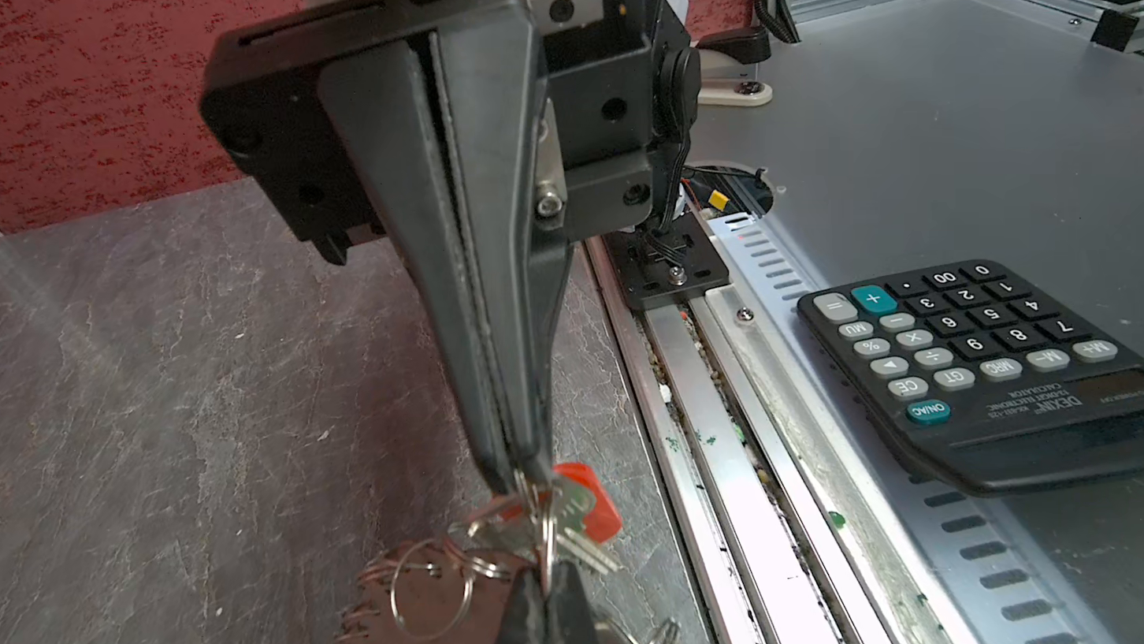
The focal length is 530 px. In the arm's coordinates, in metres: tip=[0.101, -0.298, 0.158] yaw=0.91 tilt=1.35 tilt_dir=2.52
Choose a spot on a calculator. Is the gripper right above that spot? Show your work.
Calculator: pixel (1006, 354)
Where the gripper would land: below the image
Gap right in the image ≈ 0.204 m
Gap up in the image ≈ 0.134 m
Image right, in the arm's axes = (cos(yaw), sin(yaw)) = (cos(0.91), sin(0.91)) = (0.614, 0.790)
Image up, in the arm's axes = (-sin(yaw), cos(yaw)) = (-0.790, 0.614)
Move = gap right · image right + gap up · image up = 0.204 · (0.614, 0.790) + 0.134 · (-0.790, 0.614) = (0.019, 0.243) m
New position = tip + move = (0.101, -0.298) + (0.019, 0.243) = (0.120, -0.055) m
Length of the move = √(0.019² + 0.243²) = 0.244 m
Lined up (within 0.02 m)? 0.244 ≥ 0.02, so no
